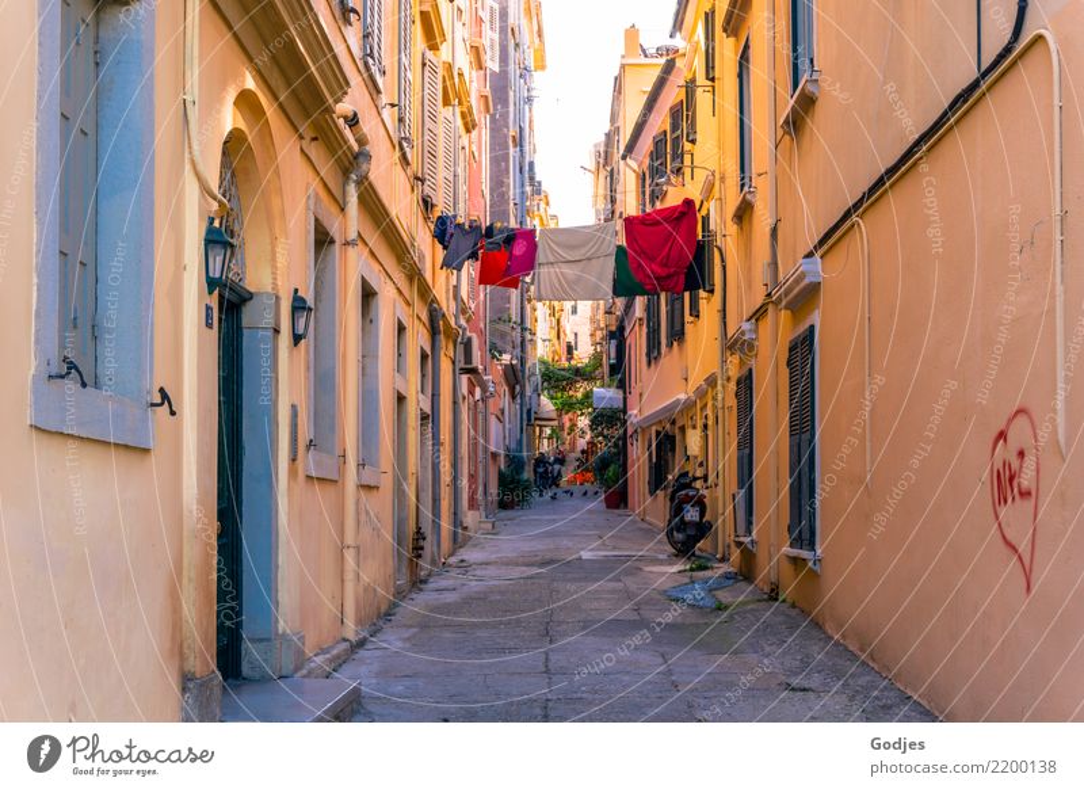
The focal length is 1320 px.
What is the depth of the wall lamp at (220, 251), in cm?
594.1
